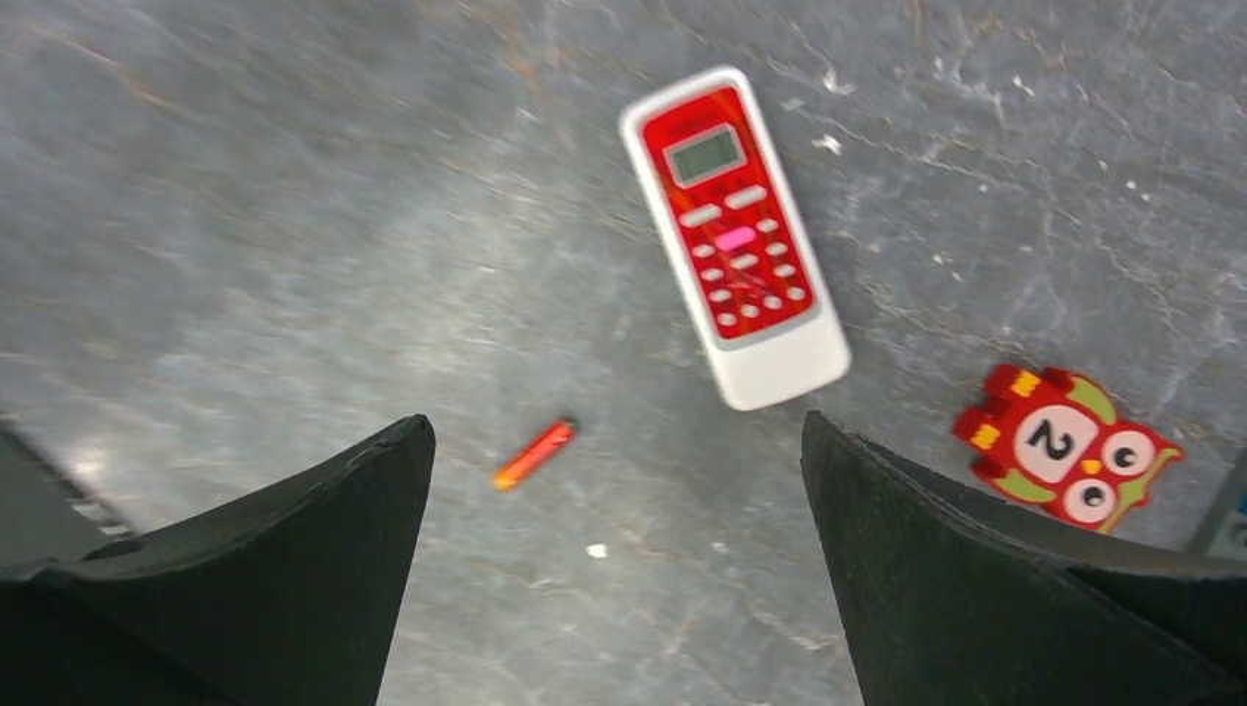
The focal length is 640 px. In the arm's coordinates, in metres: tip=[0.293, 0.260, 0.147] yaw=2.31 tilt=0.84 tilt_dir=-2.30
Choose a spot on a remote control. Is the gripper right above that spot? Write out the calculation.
Remote control: at (694, 133)
Going straight down, the gripper lands at: (652, 378)
Offset right in the picture ≈ 0.019 m
Offset up in the picture ≈ 0.099 m
Picture right, in the arm's axes = (cos(yaw), sin(yaw)) = (cos(2.31), sin(2.31)) = (-0.674, 0.739)
Picture up, in the arm's axes = (-sin(yaw), cos(yaw)) = (-0.739, -0.674)
Move = offset right × picture right + offset up × picture up = 0.019 × (-0.674, 0.739) + 0.099 × (-0.739, -0.674) = (-0.086, -0.053) m
Target = tip + move = (0.293, 0.260) + (-0.086, -0.053) = (0.207, 0.207) m
Distance to move = √((-0.086)² + (-0.053)²) = 0.101 m
Lined up (within 0.02 m)? 0.101 ≥ 0.02, so no
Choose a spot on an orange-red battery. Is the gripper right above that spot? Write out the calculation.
Orange-red battery: at (521, 466)
Going straight down, the gripper lands at: (652, 378)
Offset right in the picture ≈ -0.058 m
Offset up in the picture ≈ -0.039 m
Picture right, in the arm's axes = (cos(yaw), sin(yaw)) = (cos(2.31), sin(2.31)) = (-0.674, 0.739)
Picture up, in the arm's axes = (-sin(yaw), cos(yaw)) = (-0.739, -0.674)
Move = offset right × picture right + offset up × picture up = -0.058 × (-0.674, 0.739) + (-0.039) × (-0.739, -0.674) = (0.068, -0.017) m
Target = tip + move = (0.293, 0.260) + (0.068, -0.017) = (0.361, 0.243) m
Distance to move = √(0.068² + (-0.017)²) = 0.070 m
Lined up (within 0.02 m)? 0.070 ≥ 0.02, so no
